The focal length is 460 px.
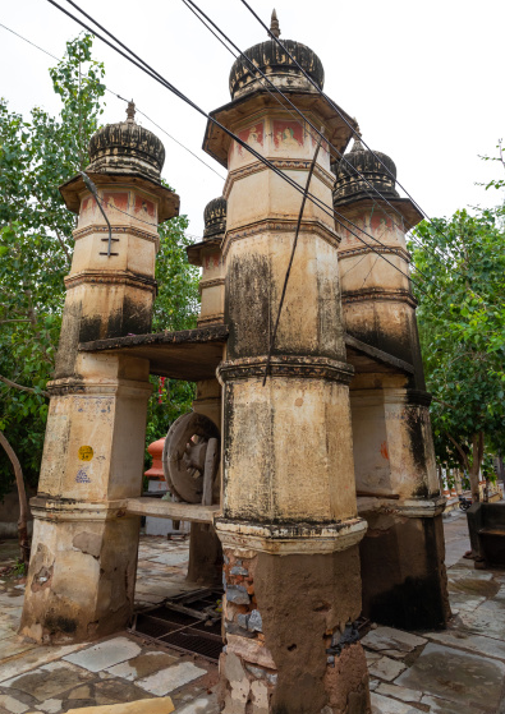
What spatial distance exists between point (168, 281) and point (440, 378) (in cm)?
755

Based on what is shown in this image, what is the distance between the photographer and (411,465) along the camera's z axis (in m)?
6.84

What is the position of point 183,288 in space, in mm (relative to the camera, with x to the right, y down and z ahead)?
(-2180, -2203, 14288)

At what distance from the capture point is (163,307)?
13.5m

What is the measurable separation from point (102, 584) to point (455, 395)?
7.87 m

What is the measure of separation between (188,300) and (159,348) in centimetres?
1000

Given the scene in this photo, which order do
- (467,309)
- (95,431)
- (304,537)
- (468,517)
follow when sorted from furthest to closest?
(468,517), (467,309), (95,431), (304,537)

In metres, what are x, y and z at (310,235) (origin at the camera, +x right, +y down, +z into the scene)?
(0.63, -1.35, 5.00)

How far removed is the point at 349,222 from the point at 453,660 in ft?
20.1

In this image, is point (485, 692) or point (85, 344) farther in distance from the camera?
point (85, 344)

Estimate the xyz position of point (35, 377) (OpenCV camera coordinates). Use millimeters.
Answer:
(-4212, 377, 8806)

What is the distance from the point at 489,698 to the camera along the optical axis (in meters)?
4.77

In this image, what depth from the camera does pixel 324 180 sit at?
546cm

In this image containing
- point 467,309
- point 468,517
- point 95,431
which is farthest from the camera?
point 468,517

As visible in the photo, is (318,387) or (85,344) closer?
(318,387)

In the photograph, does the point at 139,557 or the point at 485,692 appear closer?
the point at 485,692

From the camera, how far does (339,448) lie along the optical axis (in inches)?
185

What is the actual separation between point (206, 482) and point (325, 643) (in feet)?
7.40

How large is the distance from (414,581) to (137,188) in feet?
23.1

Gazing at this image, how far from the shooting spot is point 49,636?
5.73 m

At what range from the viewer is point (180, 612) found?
23.3ft

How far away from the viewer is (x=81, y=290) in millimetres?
6665

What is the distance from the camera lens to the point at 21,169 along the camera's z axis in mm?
9079
